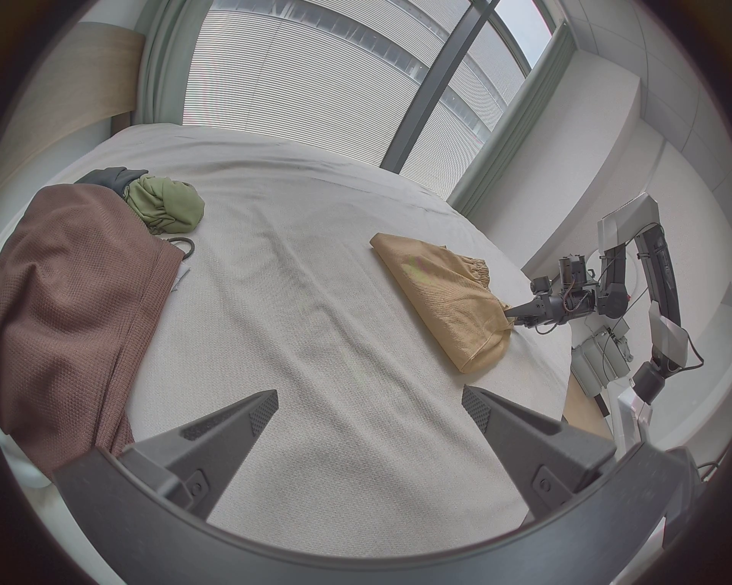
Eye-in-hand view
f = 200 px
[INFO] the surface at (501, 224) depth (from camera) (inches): 66
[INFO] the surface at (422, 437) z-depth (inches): 6
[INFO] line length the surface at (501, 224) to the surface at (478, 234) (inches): 42
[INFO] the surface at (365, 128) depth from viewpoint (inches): 42
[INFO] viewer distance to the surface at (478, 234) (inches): 39
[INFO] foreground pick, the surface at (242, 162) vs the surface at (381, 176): surface at (242, 162)
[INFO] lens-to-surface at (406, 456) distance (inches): 5
